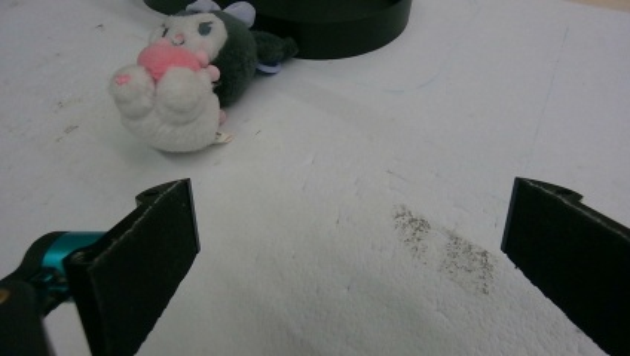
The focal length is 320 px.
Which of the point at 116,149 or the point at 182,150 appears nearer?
the point at 182,150

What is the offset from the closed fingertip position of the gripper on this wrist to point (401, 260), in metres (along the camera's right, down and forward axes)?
(0.032, 0.032, 0.037)

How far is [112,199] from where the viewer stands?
0.581 ft

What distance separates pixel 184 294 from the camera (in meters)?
0.143

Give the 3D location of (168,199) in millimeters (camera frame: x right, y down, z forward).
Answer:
(-36, 5, 79)

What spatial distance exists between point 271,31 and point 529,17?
22.5cm

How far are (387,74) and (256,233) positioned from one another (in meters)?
0.152

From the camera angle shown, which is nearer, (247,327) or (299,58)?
(247,327)

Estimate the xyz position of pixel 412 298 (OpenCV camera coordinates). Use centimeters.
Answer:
(4.2, 5.2, 13.8)

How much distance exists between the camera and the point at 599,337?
0.068 m

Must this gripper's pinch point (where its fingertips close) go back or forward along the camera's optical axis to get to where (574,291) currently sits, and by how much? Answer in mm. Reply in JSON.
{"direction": "back", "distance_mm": 39}

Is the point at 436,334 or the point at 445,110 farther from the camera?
the point at 445,110

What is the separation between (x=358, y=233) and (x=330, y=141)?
64mm

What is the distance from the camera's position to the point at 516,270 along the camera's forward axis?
14.3 centimetres

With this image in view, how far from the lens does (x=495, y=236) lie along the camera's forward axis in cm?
15.4

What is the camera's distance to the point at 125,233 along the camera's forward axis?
0.063 meters

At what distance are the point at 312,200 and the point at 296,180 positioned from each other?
0.017m

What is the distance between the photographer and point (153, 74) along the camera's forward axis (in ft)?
0.525

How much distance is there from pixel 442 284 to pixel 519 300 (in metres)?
0.032

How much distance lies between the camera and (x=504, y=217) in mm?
160

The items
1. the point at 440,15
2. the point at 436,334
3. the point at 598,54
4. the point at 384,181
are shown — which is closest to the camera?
the point at 436,334

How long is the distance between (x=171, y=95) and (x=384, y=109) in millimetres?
129

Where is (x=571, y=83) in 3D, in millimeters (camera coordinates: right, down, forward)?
(177, -65, 221)

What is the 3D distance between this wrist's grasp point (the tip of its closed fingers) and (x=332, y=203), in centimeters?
5.8

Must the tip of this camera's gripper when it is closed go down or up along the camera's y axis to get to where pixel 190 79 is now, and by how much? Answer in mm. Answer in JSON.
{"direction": "up", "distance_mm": 55}

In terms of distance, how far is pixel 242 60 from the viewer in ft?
0.654

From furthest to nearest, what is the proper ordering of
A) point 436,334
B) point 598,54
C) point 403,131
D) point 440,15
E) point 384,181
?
point 440,15 → point 598,54 → point 403,131 → point 384,181 → point 436,334
